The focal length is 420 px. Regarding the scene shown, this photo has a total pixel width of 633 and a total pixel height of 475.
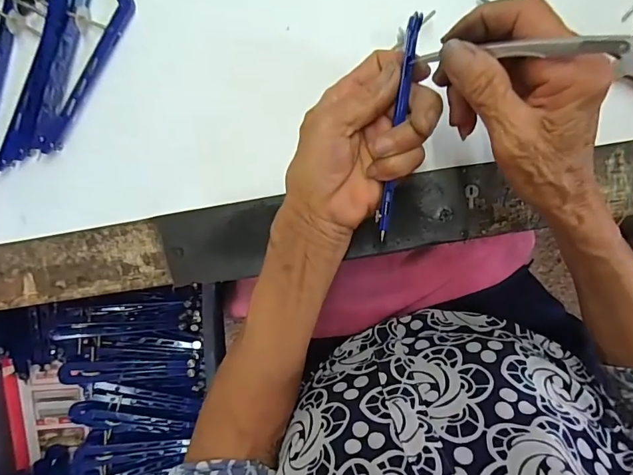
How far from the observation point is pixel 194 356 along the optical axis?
17.62 inches

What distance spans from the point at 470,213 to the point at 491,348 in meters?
0.097

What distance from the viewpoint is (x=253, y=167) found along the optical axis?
326 mm

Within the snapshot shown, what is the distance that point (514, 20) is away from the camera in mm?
185

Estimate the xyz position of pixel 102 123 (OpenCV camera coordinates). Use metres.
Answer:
(-0.147, -0.079, 0.312)

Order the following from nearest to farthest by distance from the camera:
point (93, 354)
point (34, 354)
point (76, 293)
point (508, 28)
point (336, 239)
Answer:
point (508, 28) < point (336, 239) < point (76, 293) < point (93, 354) < point (34, 354)

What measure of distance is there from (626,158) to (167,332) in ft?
1.439

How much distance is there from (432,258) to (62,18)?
31.9cm

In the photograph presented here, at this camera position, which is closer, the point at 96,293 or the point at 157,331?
the point at 96,293

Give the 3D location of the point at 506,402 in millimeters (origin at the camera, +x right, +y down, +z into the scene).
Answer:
(114, 98, 239)

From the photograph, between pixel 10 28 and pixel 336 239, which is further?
pixel 10 28

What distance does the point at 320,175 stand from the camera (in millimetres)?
245

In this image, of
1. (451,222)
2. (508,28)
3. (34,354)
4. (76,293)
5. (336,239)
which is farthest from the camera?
(34,354)

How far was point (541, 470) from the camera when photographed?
0.612 ft

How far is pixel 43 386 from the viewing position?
1.728ft

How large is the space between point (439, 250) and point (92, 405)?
0.371 m

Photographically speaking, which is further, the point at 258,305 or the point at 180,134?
the point at 180,134

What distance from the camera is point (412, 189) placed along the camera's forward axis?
292 mm

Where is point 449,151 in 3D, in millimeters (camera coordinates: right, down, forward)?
(93, -59, 287)

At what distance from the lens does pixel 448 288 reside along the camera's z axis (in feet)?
1.226

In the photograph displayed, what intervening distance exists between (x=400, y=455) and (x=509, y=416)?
6.8 centimetres

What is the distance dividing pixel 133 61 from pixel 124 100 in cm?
2.7

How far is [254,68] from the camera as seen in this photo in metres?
0.316
